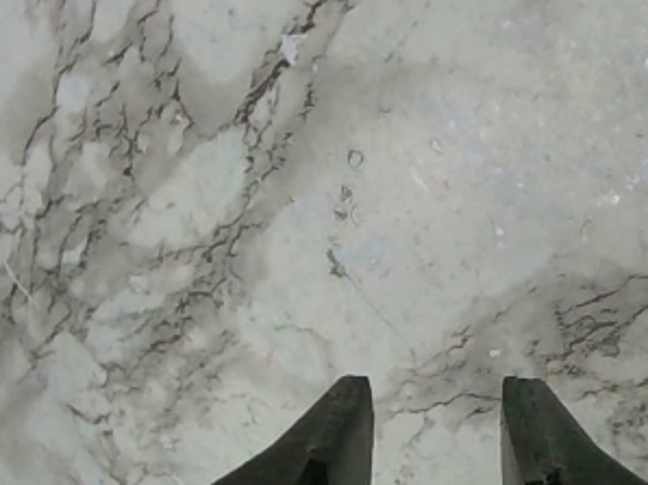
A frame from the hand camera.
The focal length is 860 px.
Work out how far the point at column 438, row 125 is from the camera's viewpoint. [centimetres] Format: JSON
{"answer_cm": 23.0}
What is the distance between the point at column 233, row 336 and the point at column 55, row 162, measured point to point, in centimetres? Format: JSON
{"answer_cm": 10.0}
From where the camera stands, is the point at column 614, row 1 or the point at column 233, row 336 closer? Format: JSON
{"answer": "point at column 614, row 1"}
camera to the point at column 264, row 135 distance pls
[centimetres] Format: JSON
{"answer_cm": 27.2}
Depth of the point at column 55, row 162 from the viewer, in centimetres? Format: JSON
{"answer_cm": 34.6}
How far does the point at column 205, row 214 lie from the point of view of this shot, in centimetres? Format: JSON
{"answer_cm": 30.1}
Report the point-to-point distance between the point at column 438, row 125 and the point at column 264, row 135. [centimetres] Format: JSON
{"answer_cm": 6.4}
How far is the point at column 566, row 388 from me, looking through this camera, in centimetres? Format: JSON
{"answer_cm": 22.7}
